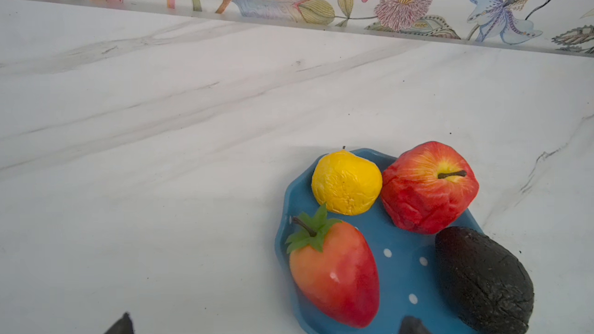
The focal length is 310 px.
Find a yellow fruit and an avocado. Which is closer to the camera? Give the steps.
Yellow fruit: at (348, 180), depth ≈ 24.7 cm
Avocado: at (483, 277), depth ≈ 21.8 cm
Comparison: 21.8 < 24.7
Closer to the camera: avocado
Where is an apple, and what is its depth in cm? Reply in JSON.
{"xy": [431, 186], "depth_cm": 24.1}
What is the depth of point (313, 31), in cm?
46.5
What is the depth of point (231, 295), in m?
0.241
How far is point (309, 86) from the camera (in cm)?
39.5
